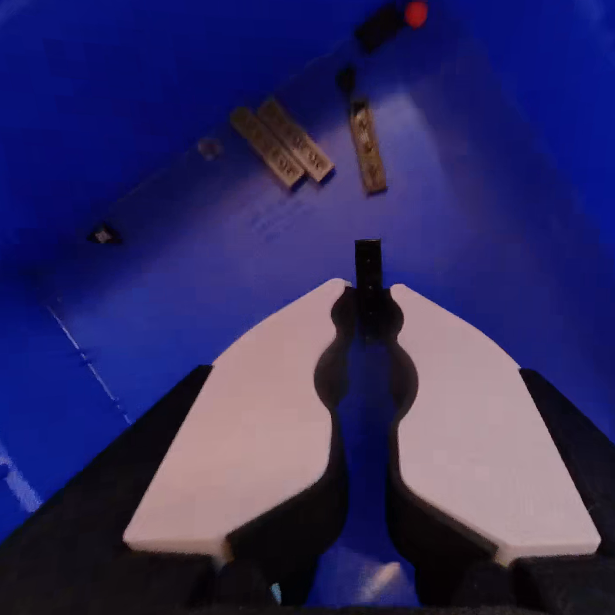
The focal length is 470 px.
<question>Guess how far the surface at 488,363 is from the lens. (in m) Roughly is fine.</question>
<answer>0.09</answer>
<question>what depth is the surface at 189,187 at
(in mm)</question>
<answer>182</answer>
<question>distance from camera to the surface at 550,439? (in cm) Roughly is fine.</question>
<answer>7</answer>
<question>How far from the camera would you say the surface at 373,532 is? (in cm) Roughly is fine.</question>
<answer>17</answer>
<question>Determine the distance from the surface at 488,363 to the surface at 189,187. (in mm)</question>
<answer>131</answer>
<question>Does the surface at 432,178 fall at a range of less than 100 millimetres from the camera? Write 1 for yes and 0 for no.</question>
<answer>0</answer>
